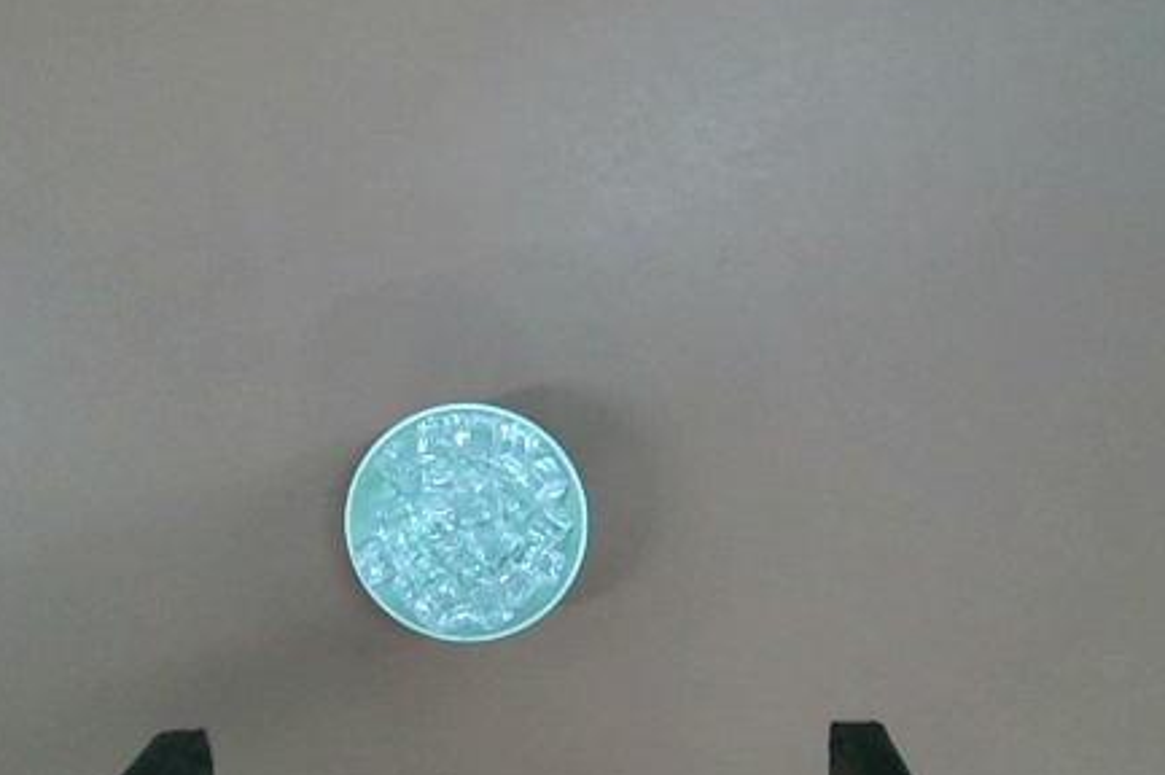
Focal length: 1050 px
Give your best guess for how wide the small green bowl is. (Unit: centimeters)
13.5
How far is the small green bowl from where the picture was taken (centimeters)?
59.5
